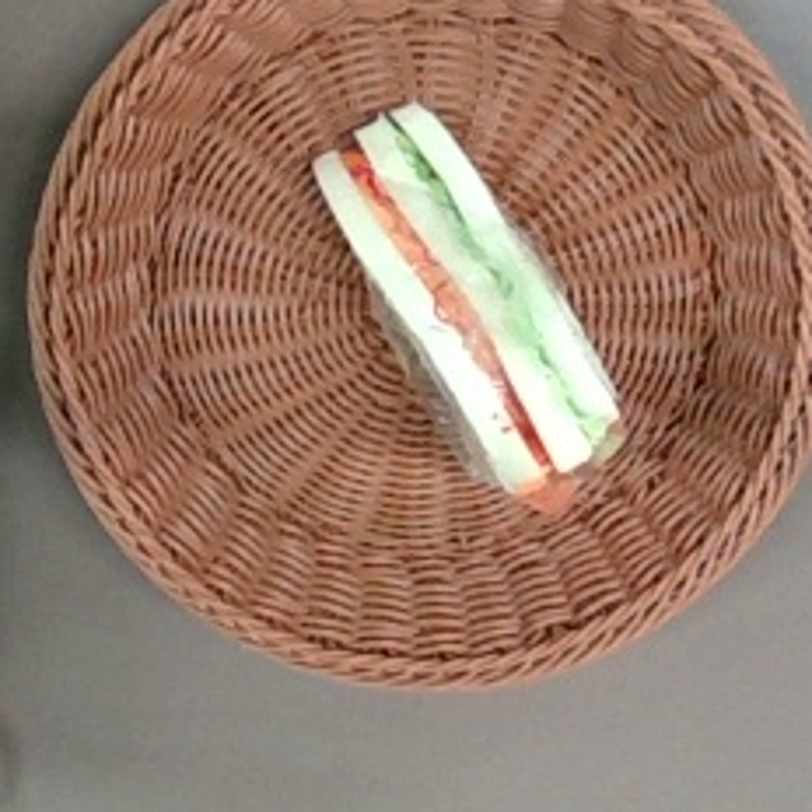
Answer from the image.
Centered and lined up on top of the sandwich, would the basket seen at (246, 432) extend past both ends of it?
yes
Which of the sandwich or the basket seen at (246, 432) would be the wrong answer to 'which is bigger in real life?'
the sandwich
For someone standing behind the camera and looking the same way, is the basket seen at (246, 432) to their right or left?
left
